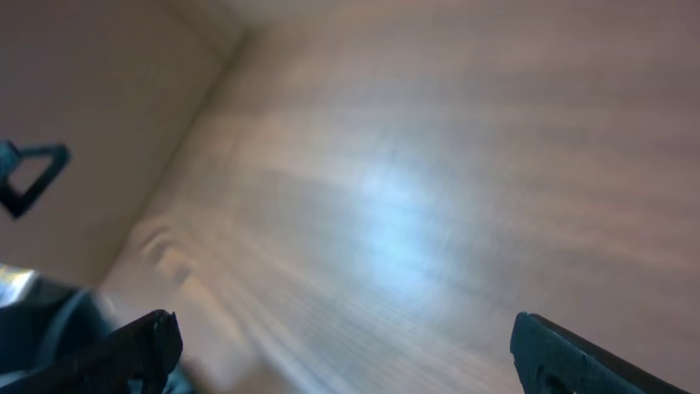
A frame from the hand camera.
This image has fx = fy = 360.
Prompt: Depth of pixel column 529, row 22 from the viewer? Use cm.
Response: That's 46.6 centimetres.

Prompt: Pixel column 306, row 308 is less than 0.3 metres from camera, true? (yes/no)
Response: no

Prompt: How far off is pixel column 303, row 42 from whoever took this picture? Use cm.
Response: Close to 78.3 centimetres.

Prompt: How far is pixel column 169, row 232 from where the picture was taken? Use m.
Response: Somewhere near 0.761 metres.

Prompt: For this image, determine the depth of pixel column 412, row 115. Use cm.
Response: I'd say 51.2 centimetres.

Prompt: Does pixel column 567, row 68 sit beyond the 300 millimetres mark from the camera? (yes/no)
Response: yes

